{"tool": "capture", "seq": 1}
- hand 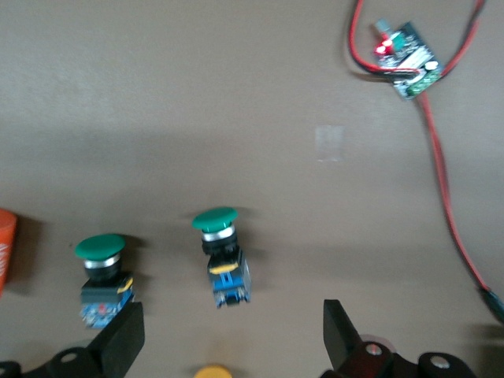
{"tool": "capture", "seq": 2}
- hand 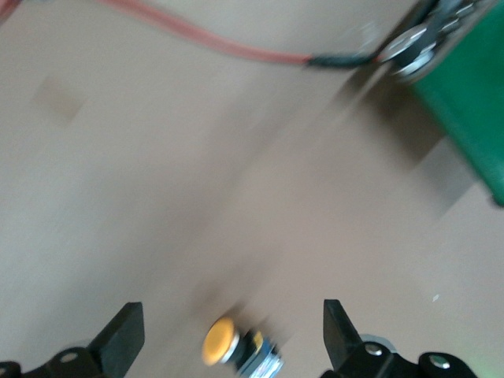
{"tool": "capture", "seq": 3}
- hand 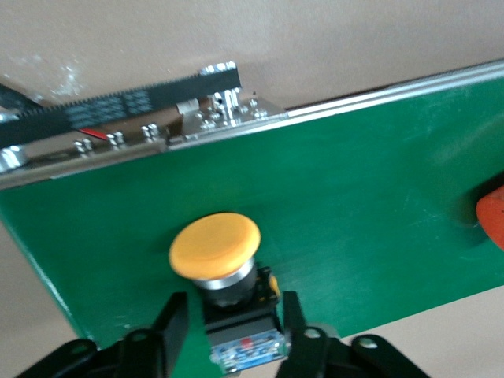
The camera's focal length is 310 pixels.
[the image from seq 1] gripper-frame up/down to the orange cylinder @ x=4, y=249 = 0.5 centimetres up
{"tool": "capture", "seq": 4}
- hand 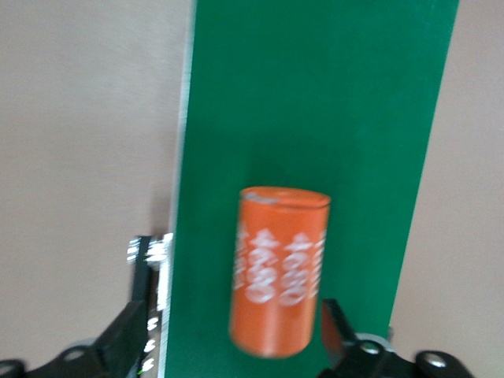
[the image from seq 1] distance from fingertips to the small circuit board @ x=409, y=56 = 22.5 centimetres
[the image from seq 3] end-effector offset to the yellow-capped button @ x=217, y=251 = 0.6 centimetres to the left; 3.9 centimetres up; 2.7 centimetres back
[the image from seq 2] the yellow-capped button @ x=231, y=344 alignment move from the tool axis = 1.2 centimetres to the left; 9.3 centimetres down
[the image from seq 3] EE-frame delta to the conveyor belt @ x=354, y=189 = 6.2 centimetres to the right; 6.4 centimetres up; 0.0 centimetres back
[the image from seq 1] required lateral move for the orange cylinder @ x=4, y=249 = left
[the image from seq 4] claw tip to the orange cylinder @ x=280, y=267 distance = 4.0 centimetres
